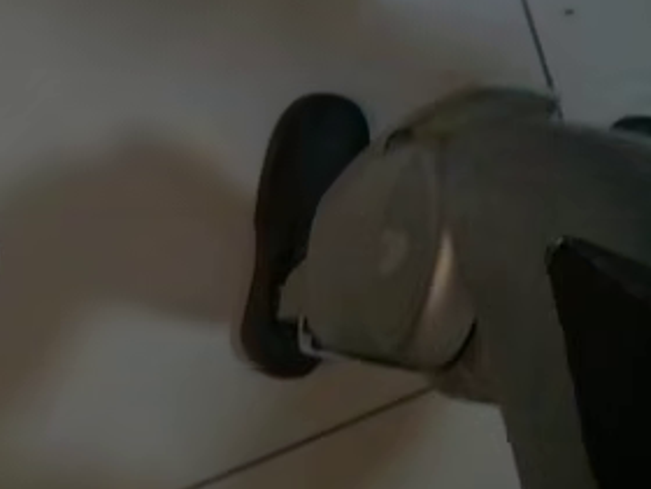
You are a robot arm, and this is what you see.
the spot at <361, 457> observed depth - 68.6cm
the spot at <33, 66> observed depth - 58.4cm
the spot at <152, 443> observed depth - 64.9cm
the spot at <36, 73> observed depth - 58.5cm
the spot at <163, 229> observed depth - 62.4cm
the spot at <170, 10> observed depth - 59.7cm
